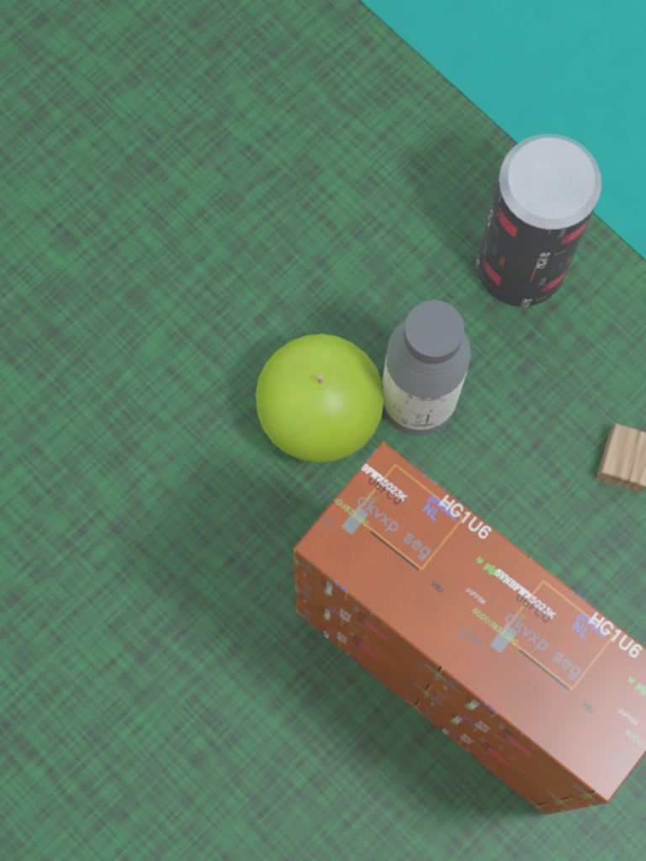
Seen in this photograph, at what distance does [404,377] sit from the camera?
2.866 ft

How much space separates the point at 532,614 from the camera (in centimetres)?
74.0

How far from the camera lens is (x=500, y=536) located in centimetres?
74.8

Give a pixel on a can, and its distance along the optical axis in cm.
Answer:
(537, 219), 85.9 cm

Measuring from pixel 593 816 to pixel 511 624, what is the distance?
0.23 metres

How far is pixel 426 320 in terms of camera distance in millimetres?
843

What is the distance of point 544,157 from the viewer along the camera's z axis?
866 mm

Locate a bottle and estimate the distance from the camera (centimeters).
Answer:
(425,368), 85.9 centimeters

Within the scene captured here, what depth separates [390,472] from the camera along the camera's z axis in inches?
29.74

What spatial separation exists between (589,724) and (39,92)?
0.53 m

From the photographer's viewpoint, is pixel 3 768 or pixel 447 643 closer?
pixel 447 643

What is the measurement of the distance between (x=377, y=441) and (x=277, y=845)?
0.23m

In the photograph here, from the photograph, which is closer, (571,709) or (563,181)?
(571,709)

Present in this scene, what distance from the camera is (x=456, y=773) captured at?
0.92 meters

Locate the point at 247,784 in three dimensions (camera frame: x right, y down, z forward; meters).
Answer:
(-0.041, 0.195, 0.917)

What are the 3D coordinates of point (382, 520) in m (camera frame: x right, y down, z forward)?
(0.027, 0.041, 0.750)

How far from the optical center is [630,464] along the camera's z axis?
94.3cm

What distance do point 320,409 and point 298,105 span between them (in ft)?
0.72

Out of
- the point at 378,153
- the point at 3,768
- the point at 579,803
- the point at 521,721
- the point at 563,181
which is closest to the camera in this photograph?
the point at 521,721
